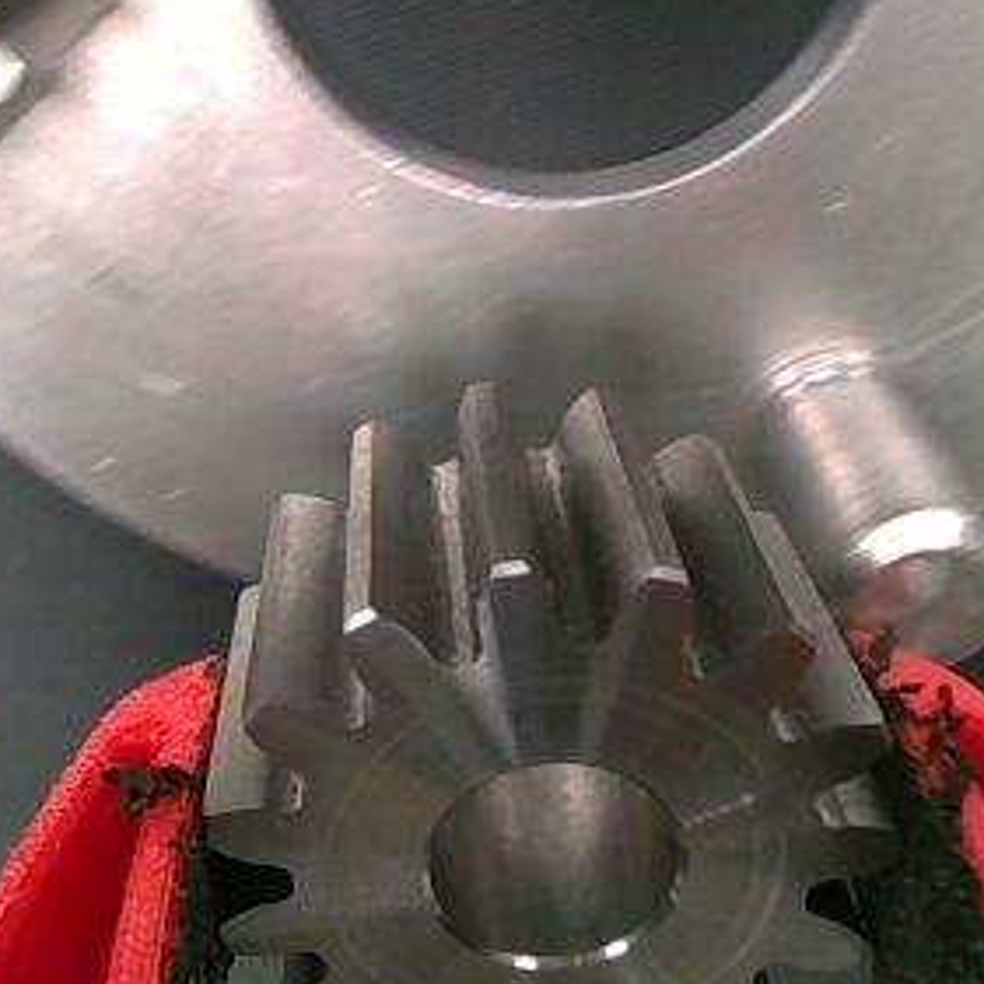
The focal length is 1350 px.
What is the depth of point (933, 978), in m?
0.076
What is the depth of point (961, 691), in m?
0.078
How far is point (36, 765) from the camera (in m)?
0.147
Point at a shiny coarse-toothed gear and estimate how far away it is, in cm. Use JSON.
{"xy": [551, 719], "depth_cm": 7.6}
